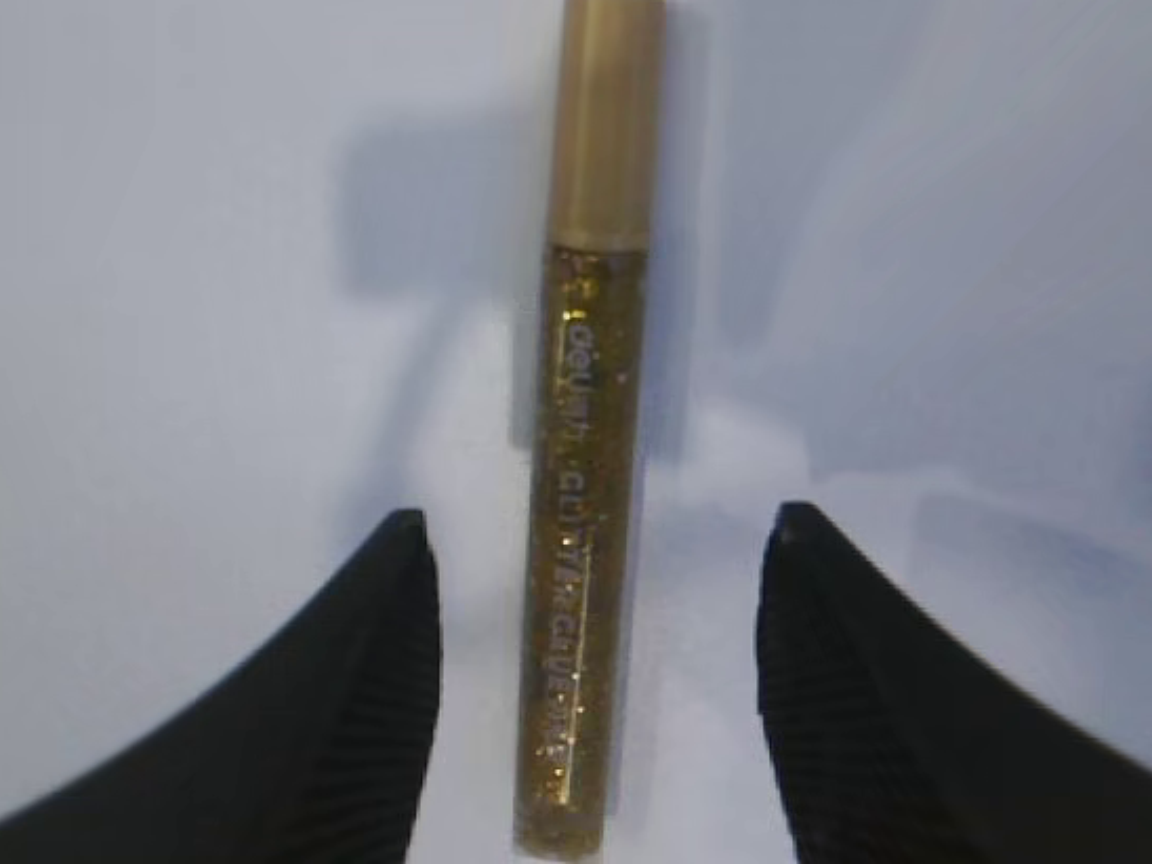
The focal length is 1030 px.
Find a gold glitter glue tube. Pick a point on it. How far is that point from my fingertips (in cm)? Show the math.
Where the fingertips would meet: at (593, 536), depth ≈ 12.1 cm
Gold glitter glue tube: at (589, 488), depth ≈ 13.7 cm
Forward = object depth − fingertip depth = 13.7 − 12.1 = 1.6 cm
Right of the fingertips ≈ -0.1 cm
Down from the fingertips ≈ -0.3 cm
Distance = √(forward² + right² + down²) = √(1.6² + (-0.1)² + (-0.3)²) = 1.6 cm
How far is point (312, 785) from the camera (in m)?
0.071
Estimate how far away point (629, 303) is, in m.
0.133
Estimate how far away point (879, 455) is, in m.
0.149
